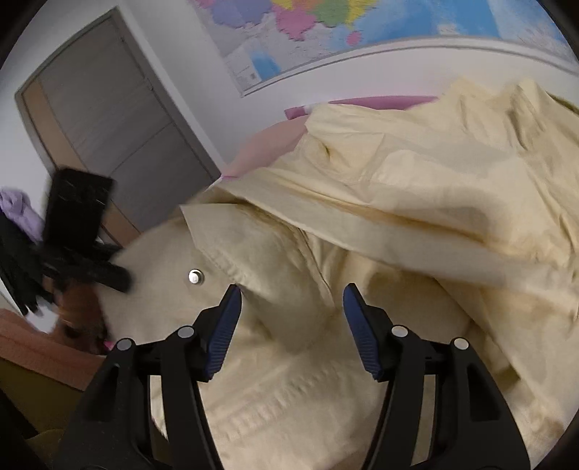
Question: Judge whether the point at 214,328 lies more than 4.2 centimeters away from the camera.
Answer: Yes.

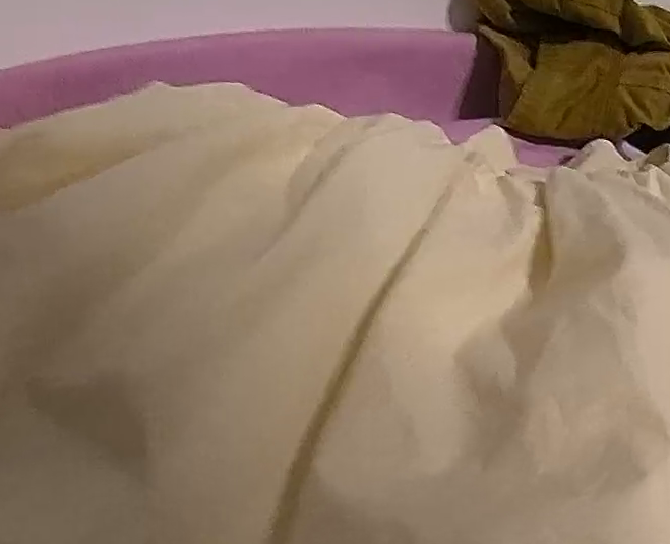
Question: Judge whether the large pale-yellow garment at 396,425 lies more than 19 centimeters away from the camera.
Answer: No.

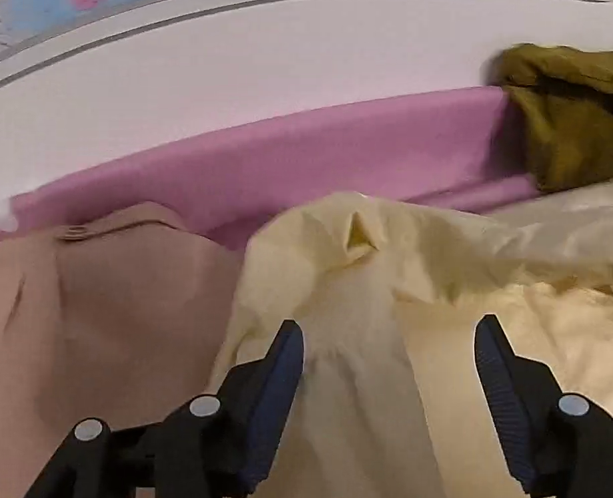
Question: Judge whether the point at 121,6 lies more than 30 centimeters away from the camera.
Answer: No.

